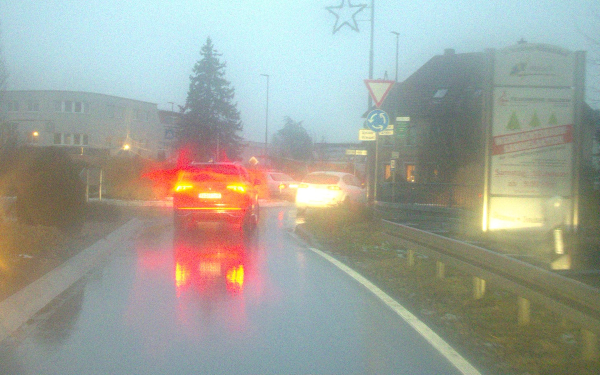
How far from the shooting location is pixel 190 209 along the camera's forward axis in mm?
24422

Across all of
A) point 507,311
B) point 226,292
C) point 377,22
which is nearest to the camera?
point 507,311

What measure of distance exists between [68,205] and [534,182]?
382 inches

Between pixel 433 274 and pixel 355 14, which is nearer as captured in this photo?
pixel 433 274

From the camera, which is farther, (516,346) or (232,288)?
(232,288)

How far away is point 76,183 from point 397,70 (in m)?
10.8

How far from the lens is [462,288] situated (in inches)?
535

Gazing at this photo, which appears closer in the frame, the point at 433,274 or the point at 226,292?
the point at 433,274

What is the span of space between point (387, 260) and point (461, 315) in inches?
305

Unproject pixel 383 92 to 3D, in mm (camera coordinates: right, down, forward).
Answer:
(2215, -2356, 27659)

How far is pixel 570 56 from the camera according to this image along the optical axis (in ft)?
41.8

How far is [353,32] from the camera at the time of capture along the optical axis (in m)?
27.5

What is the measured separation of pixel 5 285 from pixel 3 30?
280cm

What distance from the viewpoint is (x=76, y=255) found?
55.1ft

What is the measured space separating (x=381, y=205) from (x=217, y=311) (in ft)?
18.8

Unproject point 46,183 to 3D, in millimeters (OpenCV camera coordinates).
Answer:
(-4555, 4, 19388)

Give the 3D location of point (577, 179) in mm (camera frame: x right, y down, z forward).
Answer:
(3327, -50, 12726)

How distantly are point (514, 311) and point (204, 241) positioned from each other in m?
13.7

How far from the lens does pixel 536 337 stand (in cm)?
979

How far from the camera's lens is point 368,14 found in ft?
90.4

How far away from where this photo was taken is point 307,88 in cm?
2767

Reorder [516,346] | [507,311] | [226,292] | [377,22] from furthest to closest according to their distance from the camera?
1. [377,22]
2. [226,292]
3. [507,311]
4. [516,346]

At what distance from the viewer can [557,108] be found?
502 inches
